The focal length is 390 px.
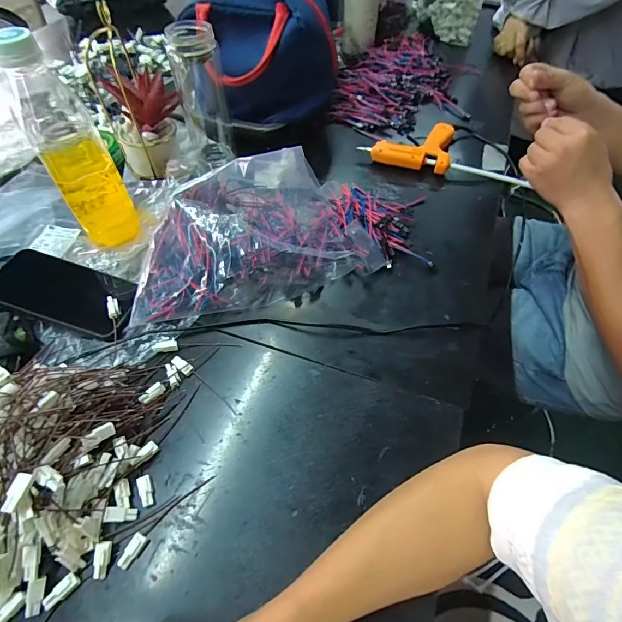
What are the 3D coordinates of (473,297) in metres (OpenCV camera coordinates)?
(0.192, -0.016, 0.457)

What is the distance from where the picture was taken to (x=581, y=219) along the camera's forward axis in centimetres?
46.9

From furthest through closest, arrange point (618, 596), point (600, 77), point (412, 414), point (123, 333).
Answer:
1. point (600, 77)
2. point (123, 333)
3. point (412, 414)
4. point (618, 596)

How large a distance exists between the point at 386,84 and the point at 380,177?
0.824 ft

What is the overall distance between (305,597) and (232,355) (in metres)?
0.233

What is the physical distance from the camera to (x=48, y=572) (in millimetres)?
295

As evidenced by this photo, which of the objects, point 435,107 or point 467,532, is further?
point 435,107

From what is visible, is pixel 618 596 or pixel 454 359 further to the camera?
pixel 454 359

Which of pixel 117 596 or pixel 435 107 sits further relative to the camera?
pixel 435 107

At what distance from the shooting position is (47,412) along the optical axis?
315 mm

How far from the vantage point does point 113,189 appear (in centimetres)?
48.4

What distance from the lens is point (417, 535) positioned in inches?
10.56

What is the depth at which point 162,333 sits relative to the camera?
1.411 feet

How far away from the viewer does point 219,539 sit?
31.8 cm

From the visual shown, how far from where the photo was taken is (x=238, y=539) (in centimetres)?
31.8

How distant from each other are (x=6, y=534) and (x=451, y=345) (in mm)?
421

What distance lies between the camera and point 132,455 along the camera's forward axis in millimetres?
344

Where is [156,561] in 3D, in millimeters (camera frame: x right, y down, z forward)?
(-124, 202, 307)

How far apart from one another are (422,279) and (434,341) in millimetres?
89

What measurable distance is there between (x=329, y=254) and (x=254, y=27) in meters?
0.371

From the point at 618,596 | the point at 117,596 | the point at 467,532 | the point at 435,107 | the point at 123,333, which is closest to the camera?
the point at 618,596

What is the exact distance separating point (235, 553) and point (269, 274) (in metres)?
0.279

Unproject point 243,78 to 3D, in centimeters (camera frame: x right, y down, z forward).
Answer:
(-9.7, -33.4, 55.9)
